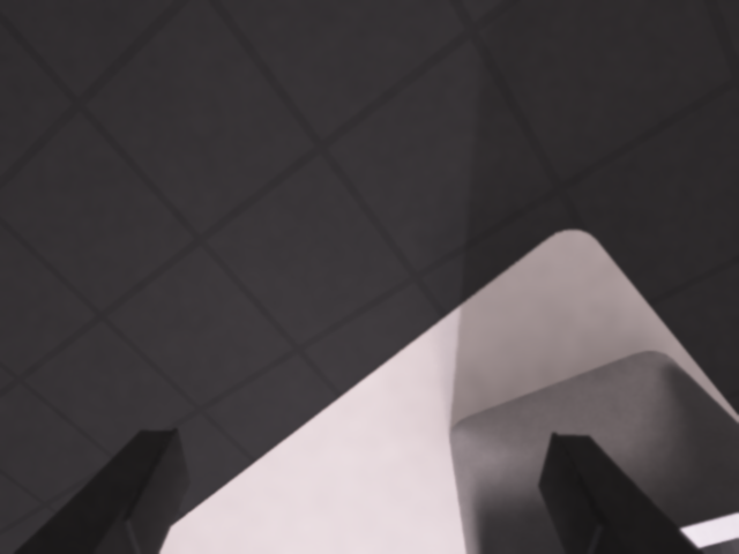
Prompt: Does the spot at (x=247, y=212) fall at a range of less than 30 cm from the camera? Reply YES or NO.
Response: YES.

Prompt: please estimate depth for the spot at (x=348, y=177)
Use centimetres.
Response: Approximately 13 cm.

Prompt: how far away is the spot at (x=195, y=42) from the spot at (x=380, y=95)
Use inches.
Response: Approximately 2 in.

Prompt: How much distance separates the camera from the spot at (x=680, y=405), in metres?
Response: Approximately 0.12 m.

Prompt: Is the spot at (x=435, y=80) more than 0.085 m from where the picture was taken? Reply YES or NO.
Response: YES.

